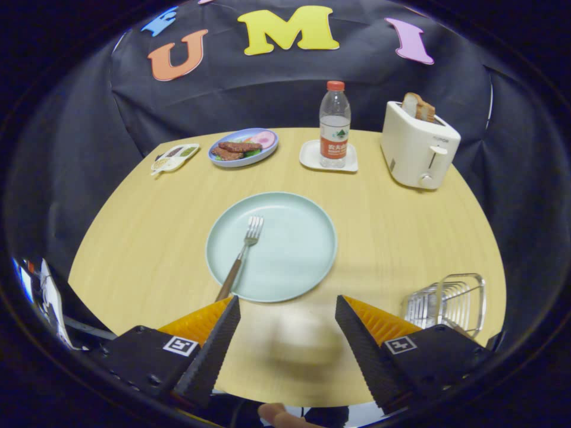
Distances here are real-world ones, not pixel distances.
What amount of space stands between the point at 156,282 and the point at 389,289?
1.308 ft

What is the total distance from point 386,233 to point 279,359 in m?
0.29

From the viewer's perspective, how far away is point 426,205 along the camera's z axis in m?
0.33

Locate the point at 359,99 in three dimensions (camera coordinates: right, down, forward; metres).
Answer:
(0.279, -0.507, 0.564)

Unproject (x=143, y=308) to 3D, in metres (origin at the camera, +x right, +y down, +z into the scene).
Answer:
(-0.269, 0.200, 0.234)

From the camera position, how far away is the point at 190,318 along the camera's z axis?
0.09 m

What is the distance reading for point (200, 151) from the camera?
591 mm

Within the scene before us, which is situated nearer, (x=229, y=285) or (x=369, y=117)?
(x=229, y=285)

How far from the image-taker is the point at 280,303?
0.24m

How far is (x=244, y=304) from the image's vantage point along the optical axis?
9.61 inches

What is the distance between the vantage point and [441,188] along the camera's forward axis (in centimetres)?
34.8

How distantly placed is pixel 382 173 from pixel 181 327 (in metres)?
0.48

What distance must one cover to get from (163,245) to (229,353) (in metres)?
0.27

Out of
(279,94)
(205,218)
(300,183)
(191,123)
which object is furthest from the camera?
(191,123)

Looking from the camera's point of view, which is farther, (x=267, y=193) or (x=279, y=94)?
(x=279, y=94)

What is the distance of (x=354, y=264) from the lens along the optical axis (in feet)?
0.89

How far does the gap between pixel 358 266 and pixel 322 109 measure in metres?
0.33

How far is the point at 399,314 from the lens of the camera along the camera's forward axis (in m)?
0.20

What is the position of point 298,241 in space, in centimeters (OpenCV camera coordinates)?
(2.1, 5.1, 30.5)

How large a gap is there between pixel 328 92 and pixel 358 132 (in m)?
0.32

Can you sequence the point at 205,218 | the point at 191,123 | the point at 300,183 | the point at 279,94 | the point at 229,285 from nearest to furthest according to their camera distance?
the point at 229,285 → the point at 205,218 → the point at 300,183 → the point at 279,94 → the point at 191,123

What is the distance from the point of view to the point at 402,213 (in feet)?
1.07

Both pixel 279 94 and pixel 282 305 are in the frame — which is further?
pixel 279 94
